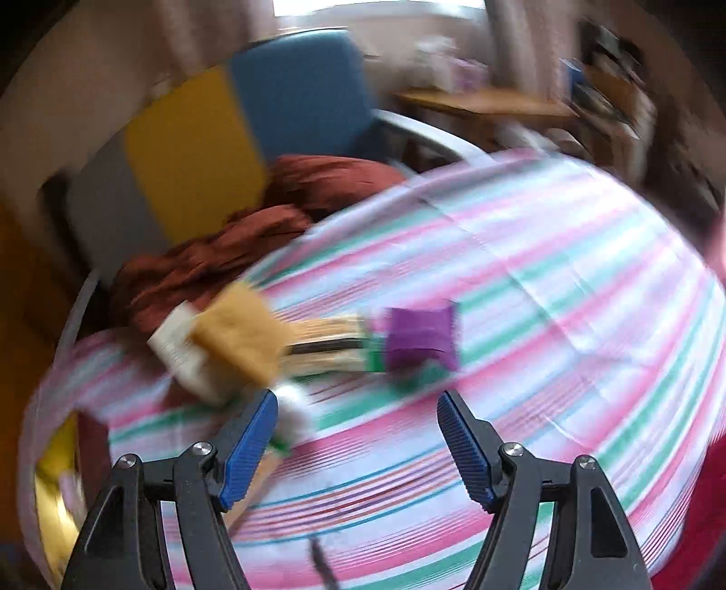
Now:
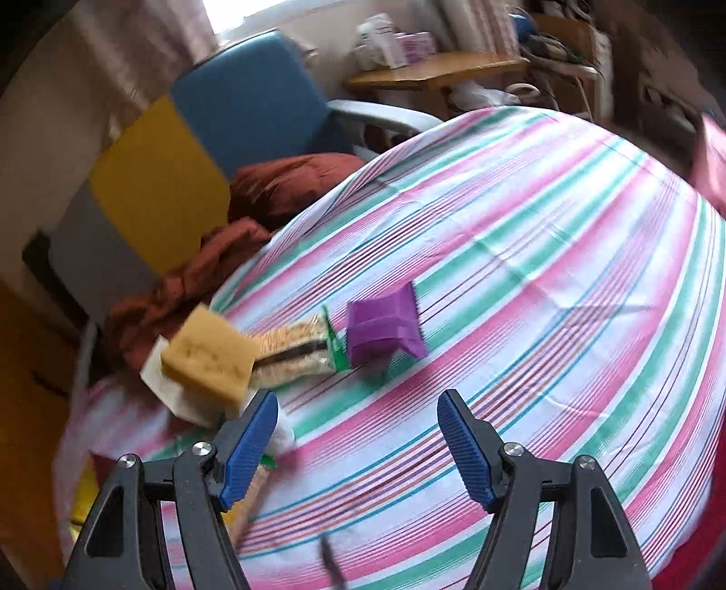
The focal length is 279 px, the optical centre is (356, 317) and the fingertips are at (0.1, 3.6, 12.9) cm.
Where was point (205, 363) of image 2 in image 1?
[238, 337]
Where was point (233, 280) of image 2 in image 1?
[265, 262]
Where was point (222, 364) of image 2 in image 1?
[254, 342]
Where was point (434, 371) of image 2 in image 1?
[461, 387]
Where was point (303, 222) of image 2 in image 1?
[348, 222]
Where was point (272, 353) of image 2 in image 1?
[306, 342]
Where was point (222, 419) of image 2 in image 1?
[234, 400]
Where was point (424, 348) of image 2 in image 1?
[455, 364]
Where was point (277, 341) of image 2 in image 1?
[312, 331]
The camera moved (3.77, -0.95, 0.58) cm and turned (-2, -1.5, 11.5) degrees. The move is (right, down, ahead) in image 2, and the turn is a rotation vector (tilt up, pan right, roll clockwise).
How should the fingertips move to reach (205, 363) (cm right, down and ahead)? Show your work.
Match in image 1: (238, 337)
Lens distortion: too large to triangulate
Depth by eye ≈ 18.1 cm
Right of the camera ≈ -11.1 cm
Down from the camera ≈ 3.4 cm
From the fingertips = (right, down, depth) - fingertips = (-11.1, 3.4, 18.1) - (0.1, 3.6, 12.9) = (-11.2, -0.2, 5.2) cm
Would the fingertips close on that exact spot? no
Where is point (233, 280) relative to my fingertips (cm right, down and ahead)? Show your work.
Match in image 1: (265, 262)
Lens distortion: too large to triangulate
Depth by eye ≈ 31.1 cm
Right of the camera ≈ -14.9 cm
Down from the camera ≈ -4.4 cm
From the fingertips = (right, down, depth) - fingertips = (-14.9, -4.4, 31.1) - (0.1, 3.6, 12.9) = (-15.0, -8.0, 18.2) cm
Would the fingertips close on that exact spot? no
